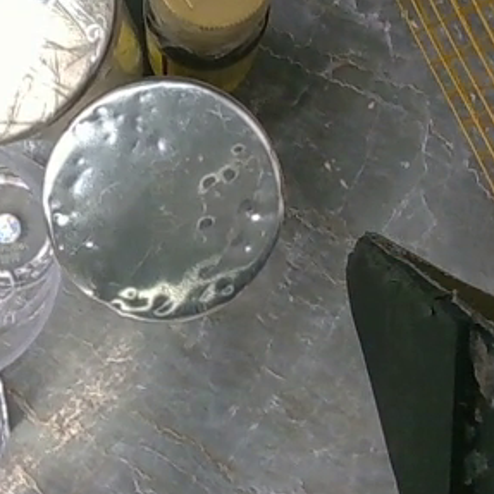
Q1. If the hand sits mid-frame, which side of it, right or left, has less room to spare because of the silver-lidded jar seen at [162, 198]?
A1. left

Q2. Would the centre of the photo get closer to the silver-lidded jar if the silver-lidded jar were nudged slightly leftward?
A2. no

